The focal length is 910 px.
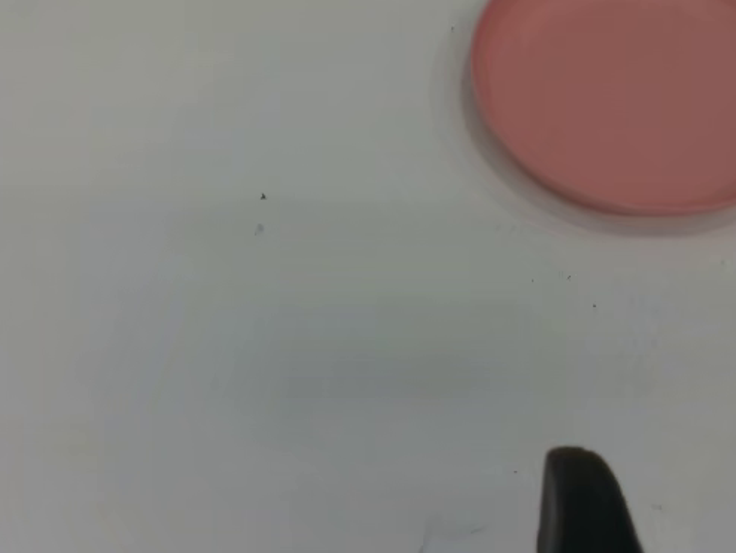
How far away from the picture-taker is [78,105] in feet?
1.823

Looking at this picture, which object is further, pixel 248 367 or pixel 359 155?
pixel 359 155

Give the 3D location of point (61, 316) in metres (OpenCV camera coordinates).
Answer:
(-0.162, 0.022, 0.490)

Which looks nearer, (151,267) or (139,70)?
(151,267)

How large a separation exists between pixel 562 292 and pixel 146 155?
0.821ft

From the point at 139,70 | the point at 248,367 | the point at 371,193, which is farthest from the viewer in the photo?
the point at 139,70

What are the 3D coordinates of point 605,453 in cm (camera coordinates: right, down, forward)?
(11.5, 8.6, 44.0)

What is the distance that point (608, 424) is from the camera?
0.447 m

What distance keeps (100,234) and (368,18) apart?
21.2 cm

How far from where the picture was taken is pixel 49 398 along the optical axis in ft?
1.538

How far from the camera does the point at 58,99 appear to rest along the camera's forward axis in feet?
1.831

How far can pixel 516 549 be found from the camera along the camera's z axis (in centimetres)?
42.2

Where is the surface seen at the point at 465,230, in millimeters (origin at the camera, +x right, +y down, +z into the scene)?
(54, -26, 503)

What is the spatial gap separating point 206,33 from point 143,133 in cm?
8.1

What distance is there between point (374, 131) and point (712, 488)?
0.267m

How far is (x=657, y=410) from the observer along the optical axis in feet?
1.473

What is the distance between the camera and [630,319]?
472 mm

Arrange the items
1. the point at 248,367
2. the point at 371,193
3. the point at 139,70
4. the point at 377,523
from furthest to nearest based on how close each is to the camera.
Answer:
1. the point at 139,70
2. the point at 371,193
3. the point at 248,367
4. the point at 377,523

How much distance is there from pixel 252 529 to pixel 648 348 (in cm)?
21.8

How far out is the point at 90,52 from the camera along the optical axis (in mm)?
574

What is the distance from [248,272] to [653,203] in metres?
0.226

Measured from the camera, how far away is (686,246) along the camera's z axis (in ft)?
1.608
